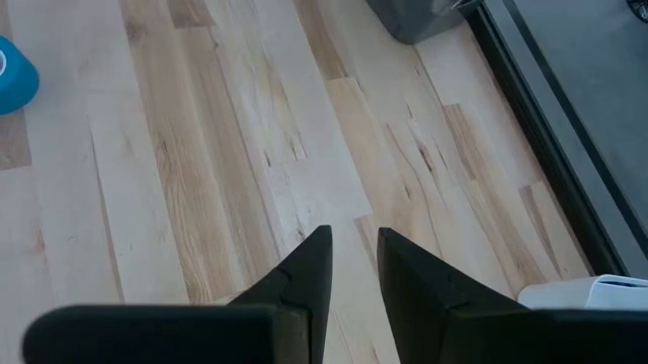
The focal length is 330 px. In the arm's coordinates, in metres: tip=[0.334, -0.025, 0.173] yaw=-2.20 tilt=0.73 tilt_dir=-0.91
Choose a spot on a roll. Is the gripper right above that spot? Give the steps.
Roll: at (18, 74)
Spot straight below the gripper: (283, 276)
Error right in the picture ≈ -0.220 m
Error up in the picture ≈ 0.147 m
Picture right, in the arm's axes = (cos(yaw), sin(yaw)) = (cos(-2.20), sin(-2.20)) = (-0.589, -0.808)
Picture up, in the arm's axes = (-sin(yaw), cos(yaw)) = (0.808, -0.589)
Move = error right * picture right + error up * picture up = -0.220 * (-0.589, -0.808) + 0.147 * (0.808, -0.589) = (0.248, 0.091) m
Goal = tip + move = (0.334, -0.025) + (0.248, 0.091) = (0.582, 0.066) m
Length of the move = sqrt(0.248^2 + 0.091^2) = 0.264 m
Lined up (within 0.02 m)? 0.264 >= 0.02, so no
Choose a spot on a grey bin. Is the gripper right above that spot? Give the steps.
Grey bin: at (415, 19)
Spot straight below the gripper: (283, 276)
Error right in the picture ≈ 0.124 m
Error up in the picture ≈ 0.267 m
Picture right, in the arm's axes = (cos(yaw), sin(yaw)) = (cos(-2.20), sin(-2.20)) = (-0.589, -0.808)
Picture up, in the arm's axes = (-sin(yaw), cos(yaw)) = (0.808, -0.589)
Move = error right * picture right + error up * picture up = 0.124 * (-0.589, -0.808) + 0.267 * (0.808, -0.589) = (0.143, -0.257) m
Goal = tip + move = (0.334, -0.025) + (0.143, -0.257) = (0.477, -0.282) m
Length of the move = sqrt(0.143^2 + (-0.257)^2) = 0.294 m
Lined up (within 0.02 m)? 0.294 >= 0.02, so no
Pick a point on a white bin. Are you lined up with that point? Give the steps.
White bin: at (605, 292)
Spot straight below the gripper: (283, 276)
Error right in the picture ≈ 0.281 m
Error up in the picture ≈ -0.013 m
Picture right, in the arm's axes = (cos(yaw), sin(yaw)) = (cos(-2.20), sin(-2.20)) = (-0.589, -0.808)
Picture up, in the arm's axes = (-sin(yaw), cos(yaw)) = (0.808, -0.589)
Move = error right * picture right + error up * picture up = 0.281 * (-0.589, -0.808) + (-0.013) * (0.808, -0.589) = (-0.176, -0.219) m
Goal = tip + move = (0.334, -0.025) + (-0.176, -0.219) = (0.158, -0.244) m
Length of the move = sqrt((-0.176)^2 + (-0.219)^2) = 0.281 m
Lined up (within 0.02 m)? 0.281 >= 0.02, so no
